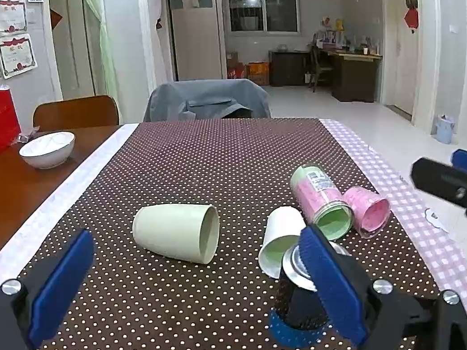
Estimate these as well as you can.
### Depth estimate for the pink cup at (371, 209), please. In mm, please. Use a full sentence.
The pink cup at (371, 209) has a depth from the camera of 342 mm.

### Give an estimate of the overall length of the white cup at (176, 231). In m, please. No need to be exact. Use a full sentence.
Judging from the image, the white cup at (176, 231) is about 0.12 m long.

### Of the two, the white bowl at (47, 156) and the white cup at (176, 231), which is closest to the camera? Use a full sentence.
Between the white cup at (176, 231) and the white bowl at (47, 156), the nearer to the camera turns out to be the white cup.

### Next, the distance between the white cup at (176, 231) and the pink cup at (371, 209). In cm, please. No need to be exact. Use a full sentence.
The white cup at (176, 231) and the pink cup at (371, 209) sit about 28 cm from each other.

